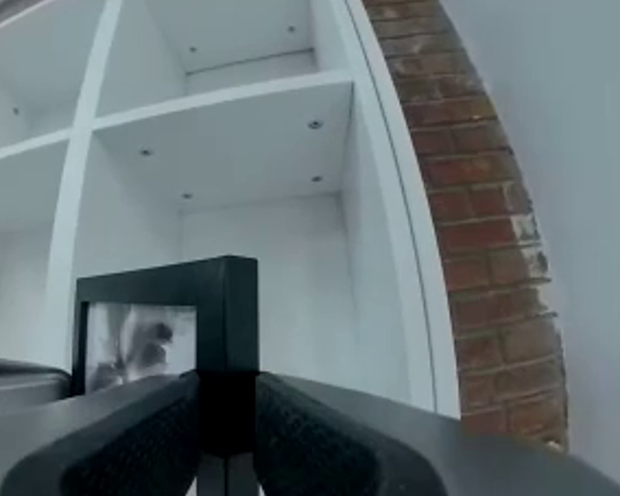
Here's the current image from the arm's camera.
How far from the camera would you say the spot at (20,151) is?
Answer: 26.8 centimeters.
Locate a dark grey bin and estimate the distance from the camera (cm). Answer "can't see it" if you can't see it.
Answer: can't see it
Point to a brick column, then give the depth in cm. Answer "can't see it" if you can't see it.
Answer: (498,252), 53.8 centimeters
